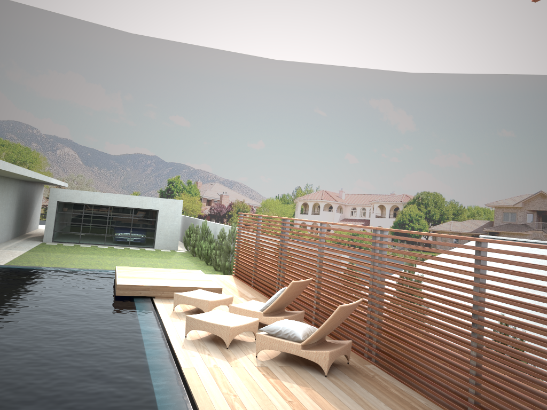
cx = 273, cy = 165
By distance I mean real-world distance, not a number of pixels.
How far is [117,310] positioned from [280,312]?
8.77 ft

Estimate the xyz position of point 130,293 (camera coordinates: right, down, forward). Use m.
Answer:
(-2.66, 2.39, 8.78)

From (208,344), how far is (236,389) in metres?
1.57

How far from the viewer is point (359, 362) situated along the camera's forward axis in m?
6.08

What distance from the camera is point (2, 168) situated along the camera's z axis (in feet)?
44.2

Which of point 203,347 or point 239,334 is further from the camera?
point 239,334

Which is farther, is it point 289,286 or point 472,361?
point 289,286

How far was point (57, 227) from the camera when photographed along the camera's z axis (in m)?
24.3

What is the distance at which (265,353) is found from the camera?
6.10 meters

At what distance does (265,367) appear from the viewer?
5.53m

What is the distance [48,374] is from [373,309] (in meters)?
3.92

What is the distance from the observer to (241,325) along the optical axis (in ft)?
20.8

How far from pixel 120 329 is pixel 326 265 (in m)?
3.23

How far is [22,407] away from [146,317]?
3.50m

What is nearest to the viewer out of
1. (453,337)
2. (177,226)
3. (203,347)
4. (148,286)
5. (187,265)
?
(453,337)

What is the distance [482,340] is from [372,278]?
1.98 m

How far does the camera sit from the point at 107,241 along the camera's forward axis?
82.2 ft

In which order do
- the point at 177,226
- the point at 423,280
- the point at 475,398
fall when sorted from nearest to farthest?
the point at 475,398 → the point at 423,280 → the point at 177,226

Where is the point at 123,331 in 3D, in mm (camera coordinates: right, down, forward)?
(-2071, 2302, 6526)

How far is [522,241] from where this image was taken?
14.6 metres

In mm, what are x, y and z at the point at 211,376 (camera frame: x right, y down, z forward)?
(-669, 2271, 5073)

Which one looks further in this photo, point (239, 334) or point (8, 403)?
point (239, 334)

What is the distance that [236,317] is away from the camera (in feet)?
22.1
